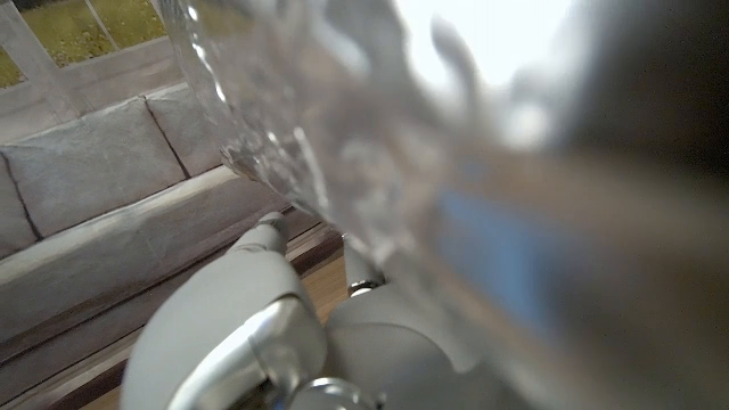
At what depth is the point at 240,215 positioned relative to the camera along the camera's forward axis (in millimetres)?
444

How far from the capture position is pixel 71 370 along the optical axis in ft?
1.264

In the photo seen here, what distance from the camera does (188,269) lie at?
1.366ft

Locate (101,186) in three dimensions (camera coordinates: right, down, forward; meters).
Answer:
(-0.394, -0.036, 0.388)

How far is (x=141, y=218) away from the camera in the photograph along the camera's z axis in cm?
39.0

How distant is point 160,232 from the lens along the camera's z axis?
398 mm

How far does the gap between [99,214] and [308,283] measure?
325 mm

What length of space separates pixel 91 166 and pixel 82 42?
0.167 m

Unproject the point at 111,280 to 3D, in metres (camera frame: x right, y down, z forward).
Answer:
(-0.370, 0.095, 0.379)

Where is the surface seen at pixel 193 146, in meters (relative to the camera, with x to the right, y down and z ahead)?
(-0.289, -0.105, 0.441)

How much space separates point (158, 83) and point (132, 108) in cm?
5.6

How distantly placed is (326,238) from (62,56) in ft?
1.540

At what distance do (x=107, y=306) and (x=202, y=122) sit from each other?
0.305 meters

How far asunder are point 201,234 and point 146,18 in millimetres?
322

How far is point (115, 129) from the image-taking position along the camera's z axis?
40.7 centimetres

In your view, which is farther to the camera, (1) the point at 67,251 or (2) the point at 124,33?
(2) the point at 124,33

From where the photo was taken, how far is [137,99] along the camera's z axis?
1.367 feet

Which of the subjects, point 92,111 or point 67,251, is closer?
point 67,251

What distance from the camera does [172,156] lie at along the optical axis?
16.90 inches

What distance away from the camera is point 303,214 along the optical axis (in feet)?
1.593

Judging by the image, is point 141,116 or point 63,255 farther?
point 141,116
